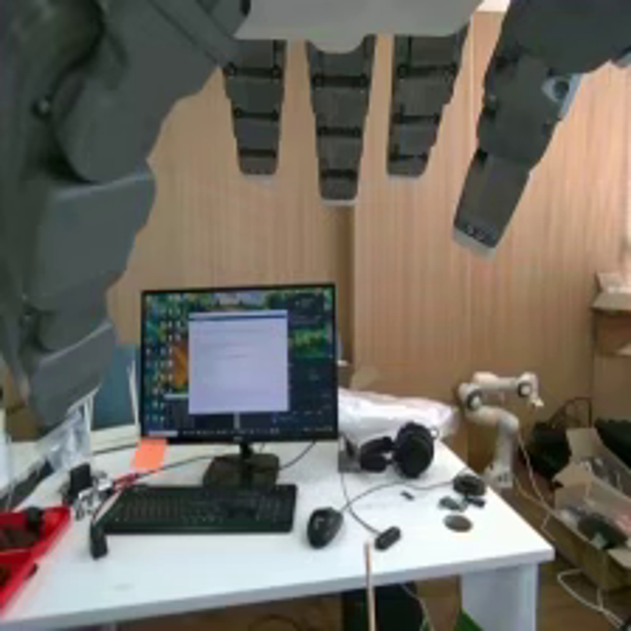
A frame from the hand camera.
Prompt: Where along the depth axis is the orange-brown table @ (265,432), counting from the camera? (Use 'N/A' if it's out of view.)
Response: N/A

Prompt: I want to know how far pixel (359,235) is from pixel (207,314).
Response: 5.6ft.

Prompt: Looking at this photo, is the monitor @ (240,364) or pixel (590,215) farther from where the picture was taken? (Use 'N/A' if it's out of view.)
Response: Pixel (590,215).

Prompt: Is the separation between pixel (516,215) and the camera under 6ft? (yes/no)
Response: No.

